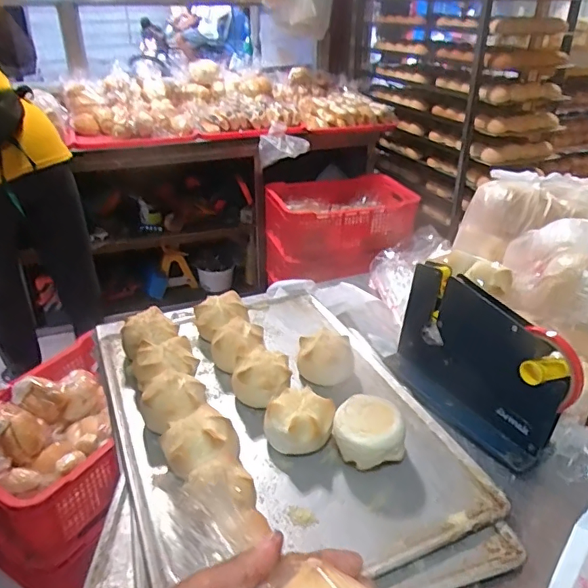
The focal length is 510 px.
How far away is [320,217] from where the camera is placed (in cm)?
172.6

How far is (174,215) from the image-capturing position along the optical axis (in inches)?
76.77

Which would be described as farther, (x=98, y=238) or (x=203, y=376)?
(x=98, y=238)

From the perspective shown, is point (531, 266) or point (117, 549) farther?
point (531, 266)

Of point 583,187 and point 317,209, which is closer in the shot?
point 583,187

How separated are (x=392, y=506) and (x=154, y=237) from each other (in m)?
1.705

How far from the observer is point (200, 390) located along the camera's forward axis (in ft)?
1.871

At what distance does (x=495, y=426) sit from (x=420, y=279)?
191 millimetres

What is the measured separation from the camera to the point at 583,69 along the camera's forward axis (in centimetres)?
205.6

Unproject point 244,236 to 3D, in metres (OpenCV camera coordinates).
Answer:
(-0.202, -0.235, 2.082)

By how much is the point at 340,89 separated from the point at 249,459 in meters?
1.812

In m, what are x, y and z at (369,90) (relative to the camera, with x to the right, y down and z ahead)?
(0.316, -0.858, 2.145)

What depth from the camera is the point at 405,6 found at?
195.8 centimetres

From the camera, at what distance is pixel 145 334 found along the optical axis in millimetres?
642

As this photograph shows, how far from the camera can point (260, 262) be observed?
6.912 ft

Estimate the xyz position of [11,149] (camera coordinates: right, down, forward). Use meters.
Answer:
(-0.728, -0.371, 1.314)

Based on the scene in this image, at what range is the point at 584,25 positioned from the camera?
1.926m

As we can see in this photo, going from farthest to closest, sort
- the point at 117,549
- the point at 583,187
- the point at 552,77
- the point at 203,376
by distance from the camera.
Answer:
the point at 552,77
the point at 583,187
the point at 203,376
the point at 117,549

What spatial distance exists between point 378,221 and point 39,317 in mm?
1271

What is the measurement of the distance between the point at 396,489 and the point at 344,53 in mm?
2088

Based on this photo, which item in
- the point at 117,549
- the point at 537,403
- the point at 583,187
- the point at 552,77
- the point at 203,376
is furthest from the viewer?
the point at 552,77

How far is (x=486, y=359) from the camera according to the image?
575 mm

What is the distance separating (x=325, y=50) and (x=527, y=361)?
2.010m
